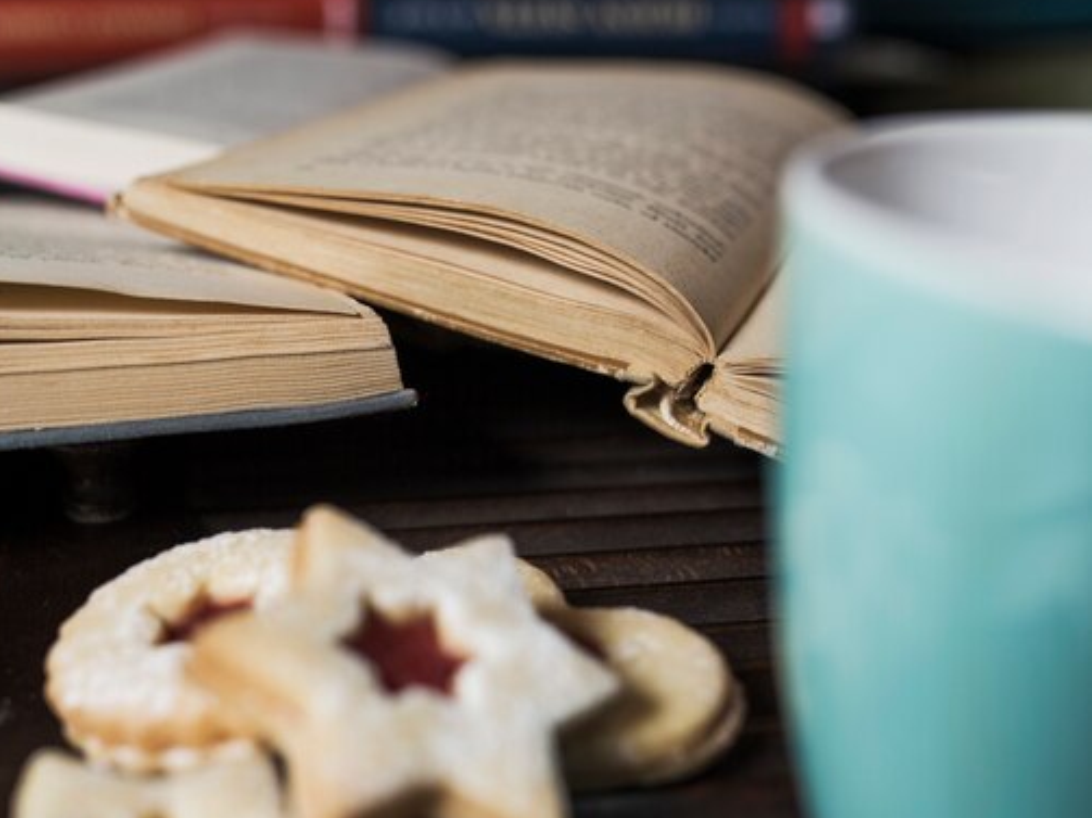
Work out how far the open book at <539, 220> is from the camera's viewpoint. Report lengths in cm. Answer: 48.5
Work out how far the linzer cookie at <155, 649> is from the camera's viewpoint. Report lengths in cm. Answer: 40.5
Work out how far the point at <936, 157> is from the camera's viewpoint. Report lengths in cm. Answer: 39.4
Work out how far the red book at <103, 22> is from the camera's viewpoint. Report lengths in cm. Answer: 88.9
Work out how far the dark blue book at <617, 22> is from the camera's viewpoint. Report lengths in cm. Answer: 91.7
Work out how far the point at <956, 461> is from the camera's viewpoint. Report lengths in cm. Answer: 34.2
